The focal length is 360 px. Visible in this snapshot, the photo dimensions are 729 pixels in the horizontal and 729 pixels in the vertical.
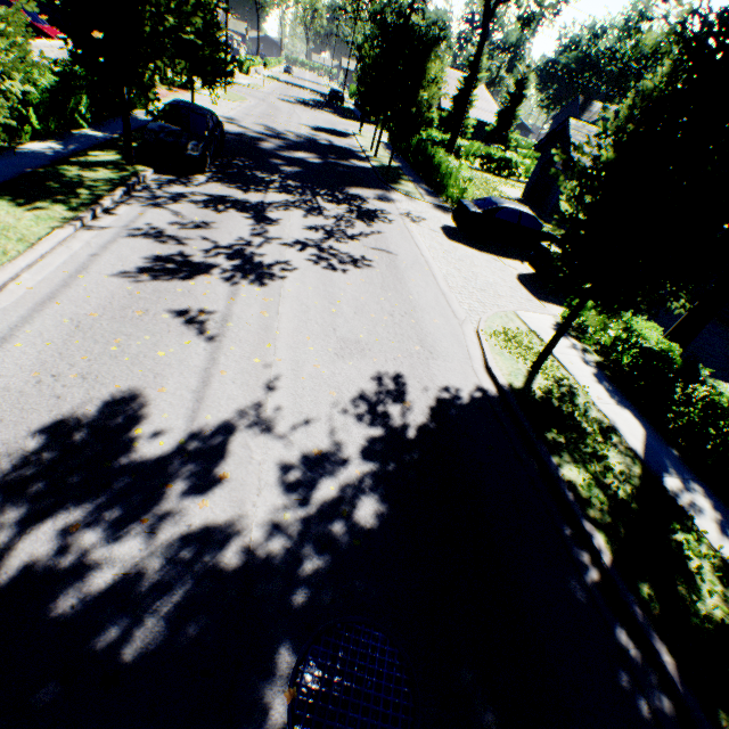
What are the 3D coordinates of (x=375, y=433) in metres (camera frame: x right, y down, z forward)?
(0.16, 1.04, 5.50)

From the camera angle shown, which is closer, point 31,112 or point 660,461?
point 660,461

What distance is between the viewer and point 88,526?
358 centimetres

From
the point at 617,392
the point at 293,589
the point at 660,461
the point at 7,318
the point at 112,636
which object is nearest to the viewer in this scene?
the point at 112,636

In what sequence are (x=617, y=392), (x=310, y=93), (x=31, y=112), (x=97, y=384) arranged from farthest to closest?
(x=310, y=93) → (x=31, y=112) → (x=617, y=392) → (x=97, y=384)

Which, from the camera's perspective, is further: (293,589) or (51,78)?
(51,78)

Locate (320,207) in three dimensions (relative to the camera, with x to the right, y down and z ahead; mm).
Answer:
(-1600, -5714, 13297)

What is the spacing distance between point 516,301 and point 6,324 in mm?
11411

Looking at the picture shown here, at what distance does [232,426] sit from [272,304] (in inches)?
130

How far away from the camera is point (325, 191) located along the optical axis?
15.1 m

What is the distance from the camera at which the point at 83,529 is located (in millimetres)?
3555

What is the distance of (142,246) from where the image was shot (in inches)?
316

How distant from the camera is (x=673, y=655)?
3973mm

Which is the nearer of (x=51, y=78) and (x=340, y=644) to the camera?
(x=340, y=644)

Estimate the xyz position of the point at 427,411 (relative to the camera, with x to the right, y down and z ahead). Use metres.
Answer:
(1.07, 0.80, 6.20)

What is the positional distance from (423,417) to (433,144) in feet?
77.0

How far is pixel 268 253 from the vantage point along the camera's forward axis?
9297 mm

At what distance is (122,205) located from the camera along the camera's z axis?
9.34 meters

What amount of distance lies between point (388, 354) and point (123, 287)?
5091mm

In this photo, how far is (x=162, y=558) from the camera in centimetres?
353

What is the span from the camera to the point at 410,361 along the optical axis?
7219 millimetres

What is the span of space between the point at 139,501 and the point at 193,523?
0.62 m

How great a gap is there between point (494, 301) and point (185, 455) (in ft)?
29.6
